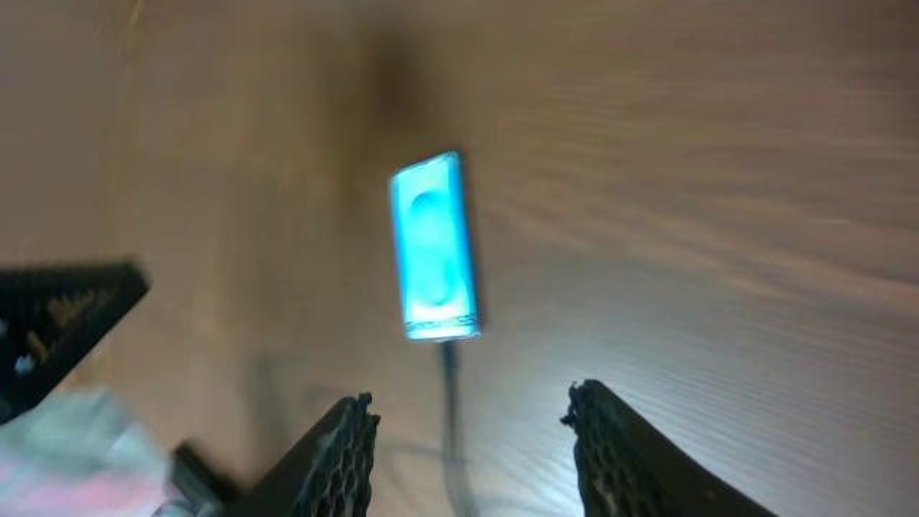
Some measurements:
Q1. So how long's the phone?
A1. 146 mm

